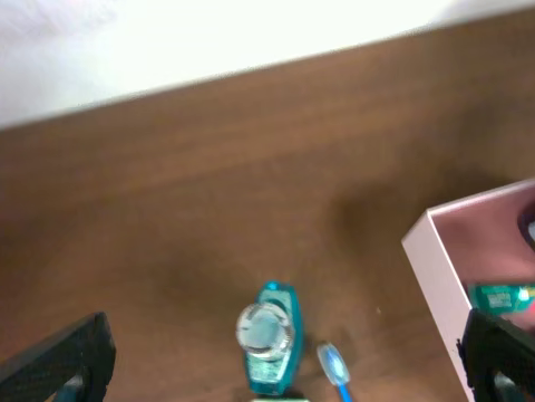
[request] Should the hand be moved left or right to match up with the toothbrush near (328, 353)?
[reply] right
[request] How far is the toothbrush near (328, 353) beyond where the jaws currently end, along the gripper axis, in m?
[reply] approximately 0.175 m
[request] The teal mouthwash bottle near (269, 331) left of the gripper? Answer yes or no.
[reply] yes
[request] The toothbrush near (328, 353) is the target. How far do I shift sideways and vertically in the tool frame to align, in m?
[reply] right by 0.036 m, down by 0.209 m
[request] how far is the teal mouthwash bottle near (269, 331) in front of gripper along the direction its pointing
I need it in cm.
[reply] approximately 8.5 cm
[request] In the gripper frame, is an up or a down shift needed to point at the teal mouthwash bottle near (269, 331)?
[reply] down
